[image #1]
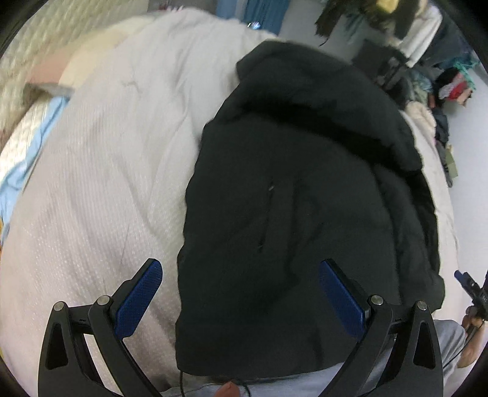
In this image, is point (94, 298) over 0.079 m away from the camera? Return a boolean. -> true
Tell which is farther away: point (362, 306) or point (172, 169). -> point (172, 169)
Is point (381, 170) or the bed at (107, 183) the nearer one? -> bed at (107, 183)
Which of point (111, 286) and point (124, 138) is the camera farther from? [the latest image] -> point (124, 138)
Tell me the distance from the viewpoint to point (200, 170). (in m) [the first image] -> 0.21
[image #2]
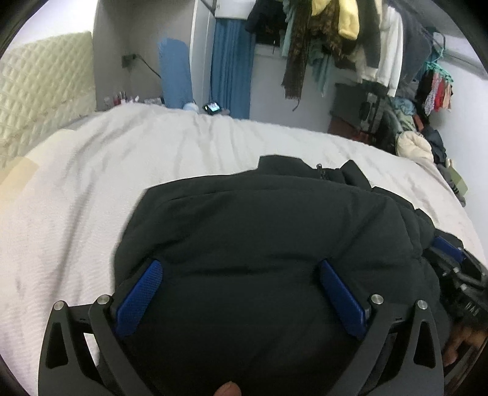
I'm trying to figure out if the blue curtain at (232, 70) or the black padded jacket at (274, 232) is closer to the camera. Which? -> black padded jacket
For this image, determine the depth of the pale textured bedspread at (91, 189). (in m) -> 0.27
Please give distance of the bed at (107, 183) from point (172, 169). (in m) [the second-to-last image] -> 0.10
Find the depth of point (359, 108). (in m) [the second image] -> 1.34
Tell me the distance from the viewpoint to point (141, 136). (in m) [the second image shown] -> 0.44
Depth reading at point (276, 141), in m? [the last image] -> 0.52
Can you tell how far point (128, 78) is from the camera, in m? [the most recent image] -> 0.90
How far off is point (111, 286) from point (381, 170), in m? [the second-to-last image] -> 0.46
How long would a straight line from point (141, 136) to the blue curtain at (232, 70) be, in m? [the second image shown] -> 1.56
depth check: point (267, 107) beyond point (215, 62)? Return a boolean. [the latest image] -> true
